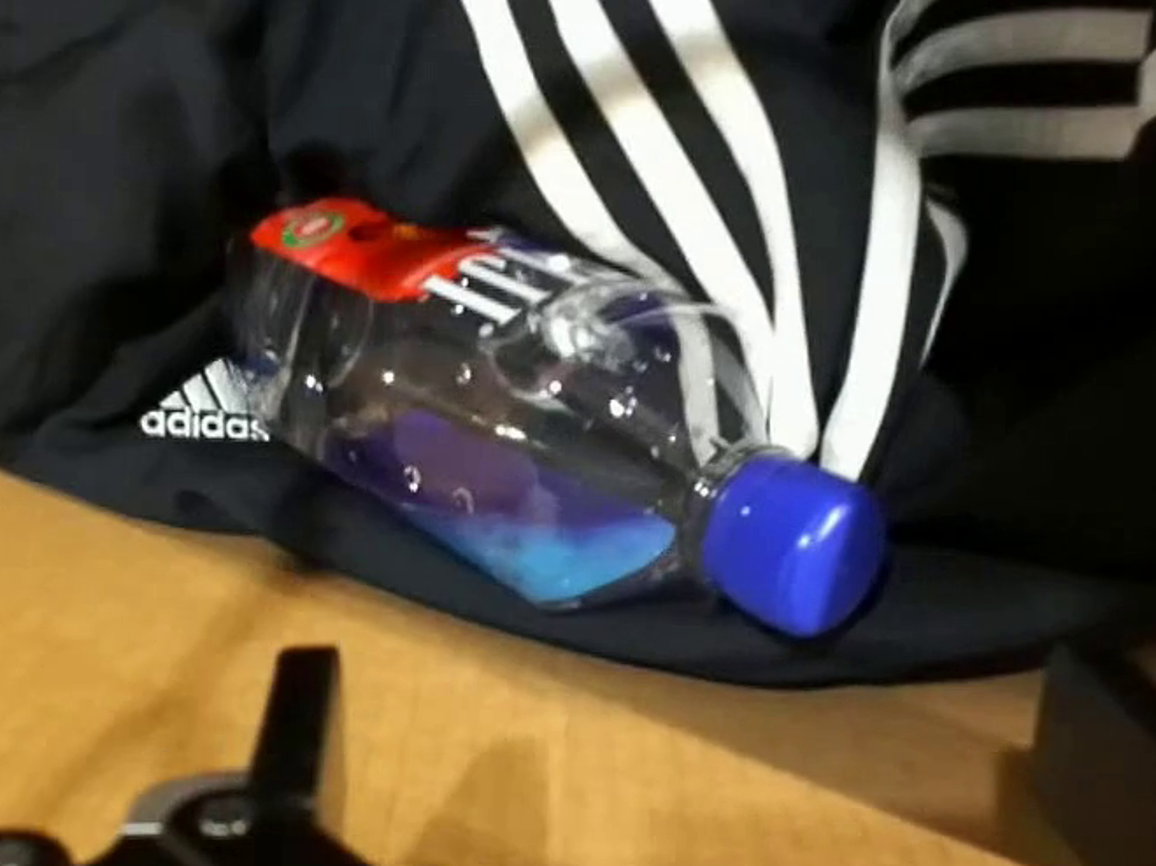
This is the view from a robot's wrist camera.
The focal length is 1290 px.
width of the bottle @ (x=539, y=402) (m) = 0.070
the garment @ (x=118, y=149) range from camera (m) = 0.281
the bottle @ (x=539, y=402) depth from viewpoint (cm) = 25.1
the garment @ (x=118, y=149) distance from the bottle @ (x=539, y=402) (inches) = 4.4
